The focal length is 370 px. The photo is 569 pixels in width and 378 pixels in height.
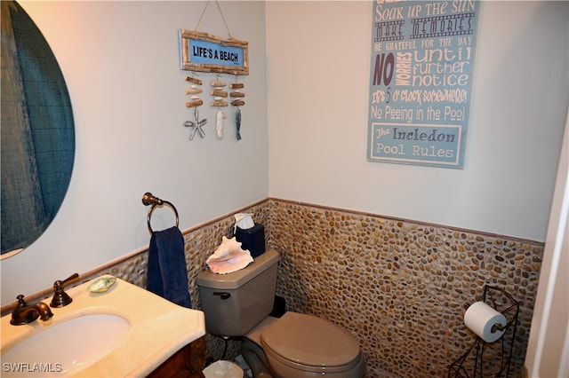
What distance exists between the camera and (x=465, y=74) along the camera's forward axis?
1667 mm

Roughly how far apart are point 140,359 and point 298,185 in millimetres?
1437

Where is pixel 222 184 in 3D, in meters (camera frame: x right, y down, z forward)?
(-0.33, -0.03, 2.00)

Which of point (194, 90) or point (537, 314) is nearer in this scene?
point (537, 314)

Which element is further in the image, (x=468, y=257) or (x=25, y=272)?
(x=468, y=257)

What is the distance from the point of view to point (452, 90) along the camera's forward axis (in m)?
1.70

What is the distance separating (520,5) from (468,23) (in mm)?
192

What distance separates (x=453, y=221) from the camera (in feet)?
5.98

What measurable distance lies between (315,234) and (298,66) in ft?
3.25

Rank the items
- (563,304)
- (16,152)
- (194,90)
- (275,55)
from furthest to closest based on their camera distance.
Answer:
(275,55)
(194,90)
(16,152)
(563,304)

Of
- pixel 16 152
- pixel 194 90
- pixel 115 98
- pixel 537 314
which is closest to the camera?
pixel 537 314

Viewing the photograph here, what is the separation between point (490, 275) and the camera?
177cm

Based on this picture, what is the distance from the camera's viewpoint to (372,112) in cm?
192

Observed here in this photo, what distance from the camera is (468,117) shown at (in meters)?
1.69

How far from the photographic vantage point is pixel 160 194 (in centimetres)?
165

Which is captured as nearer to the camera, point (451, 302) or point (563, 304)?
point (563, 304)

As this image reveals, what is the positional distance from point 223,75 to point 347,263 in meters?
1.26

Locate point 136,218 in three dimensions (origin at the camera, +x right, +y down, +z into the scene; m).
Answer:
(-0.62, 0.13, 1.56)

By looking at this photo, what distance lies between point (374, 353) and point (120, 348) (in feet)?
5.28

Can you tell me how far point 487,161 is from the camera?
1692 mm

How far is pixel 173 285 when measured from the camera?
5.23 feet

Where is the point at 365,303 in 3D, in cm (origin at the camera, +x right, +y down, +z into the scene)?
(47, 67, 216)

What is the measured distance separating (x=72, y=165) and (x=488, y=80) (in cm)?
172
